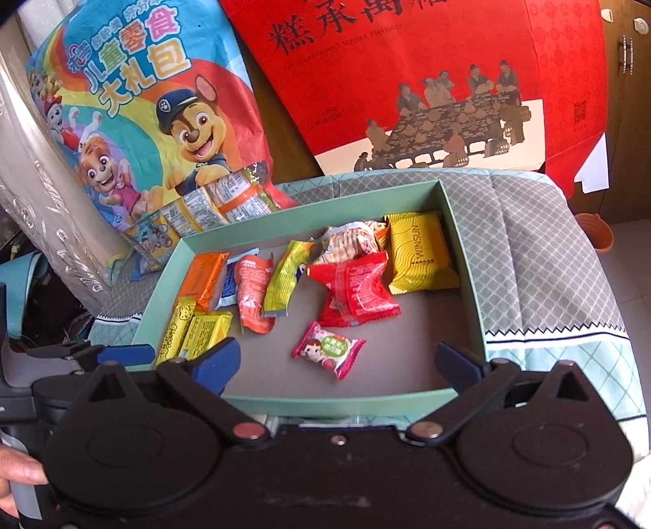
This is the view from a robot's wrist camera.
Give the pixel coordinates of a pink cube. I can't spot any pink cube.
In this picture, how far from the camera is the spot at pixel (414,188)? Use a full sentence. The distance from the camera to the spot at pixel (414,188) is 33.6 cm.
Checking: how far is the spot at pixel (540,179) from the red packet located at (354,293)? Use a full sentence. distance from the spot at pixel (540,179) to the red packet located at (354,293) is roughly 34.0 cm
Can the camera see the orange-red pouch right now? Return a boolean. true
Distance of the spot at pixel (344,51) relative to the spot at pixel (540,150)? Use a full sentence. In the real scene, the spot at pixel (540,150) and the spot at pixel (344,51) are separated by 32.4 cm, point to point.
Locate a patterned cloth with one point. (541,261)
